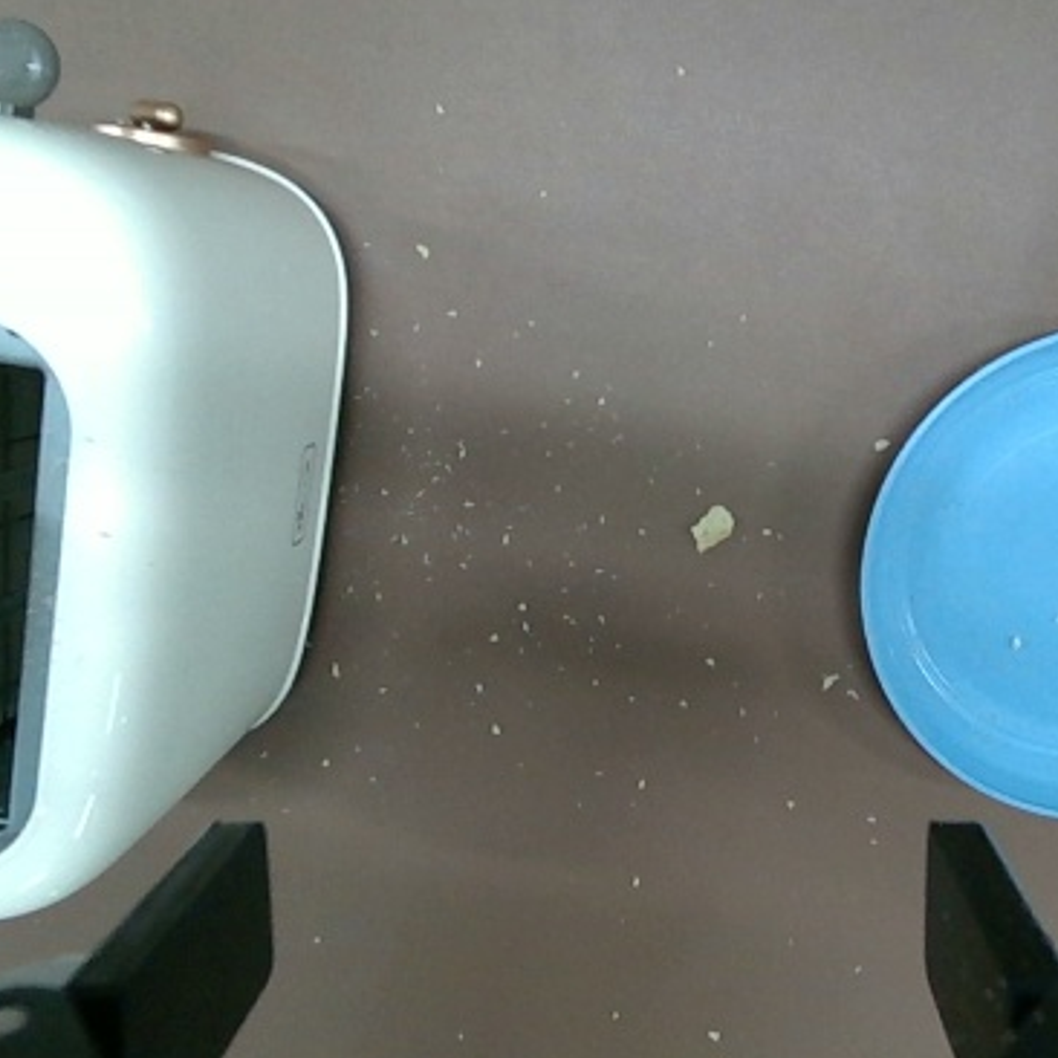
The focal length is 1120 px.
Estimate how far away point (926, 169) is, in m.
0.44
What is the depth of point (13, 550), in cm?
33.0
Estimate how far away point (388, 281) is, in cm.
44.1
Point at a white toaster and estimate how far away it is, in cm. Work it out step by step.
Position in the image: (174, 443)
Edges: (43, 125), (43, 906)
Size in pixels = 906 - 125 = 781 px
Physical size ~ 21.0 cm
Distance = focal length * physical size / size in pixels = 1120 * 21.0 / 781 = 30.1 cm
